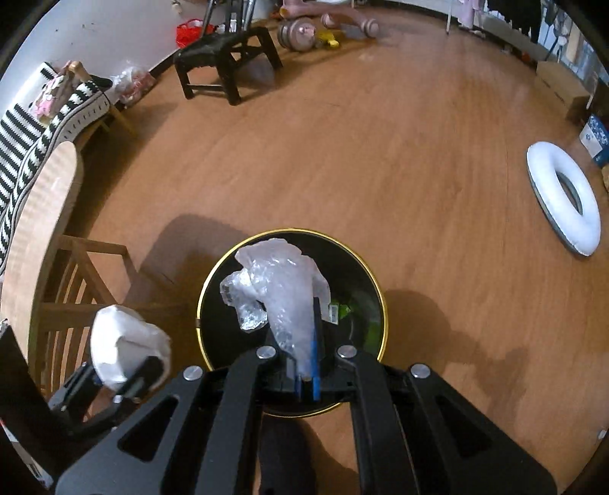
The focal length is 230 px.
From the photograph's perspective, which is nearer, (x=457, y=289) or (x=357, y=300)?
(x=357, y=300)

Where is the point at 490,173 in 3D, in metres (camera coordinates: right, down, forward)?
(0.620, -0.256, 0.569)

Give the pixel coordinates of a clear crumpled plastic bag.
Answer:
(281, 289)

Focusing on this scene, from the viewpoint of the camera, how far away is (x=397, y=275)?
0.523 metres

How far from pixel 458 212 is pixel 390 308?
1.105 ft

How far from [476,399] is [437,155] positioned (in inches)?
28.39

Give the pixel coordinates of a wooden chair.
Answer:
(76, 289)

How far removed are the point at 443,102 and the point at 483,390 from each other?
1.024 meters

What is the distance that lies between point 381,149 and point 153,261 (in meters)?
0.800

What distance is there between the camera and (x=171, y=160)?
30.51 inches

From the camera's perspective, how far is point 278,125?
2.419 feet

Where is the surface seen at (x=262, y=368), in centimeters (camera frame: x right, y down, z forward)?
(-1.6, 4.4, 7.8)

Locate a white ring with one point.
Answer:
(563, 197)

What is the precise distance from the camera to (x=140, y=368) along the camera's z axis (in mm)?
125

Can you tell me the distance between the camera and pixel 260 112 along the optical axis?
0.781 m

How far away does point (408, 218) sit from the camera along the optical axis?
0.564m

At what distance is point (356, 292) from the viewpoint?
32.0 cm

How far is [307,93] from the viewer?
2.582 feet

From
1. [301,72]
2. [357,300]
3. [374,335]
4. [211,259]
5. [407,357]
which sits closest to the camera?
[374,335]

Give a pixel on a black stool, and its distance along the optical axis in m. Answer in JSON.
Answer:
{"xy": [224, 57], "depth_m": 0.639}

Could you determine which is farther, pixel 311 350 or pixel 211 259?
pixel 211 259
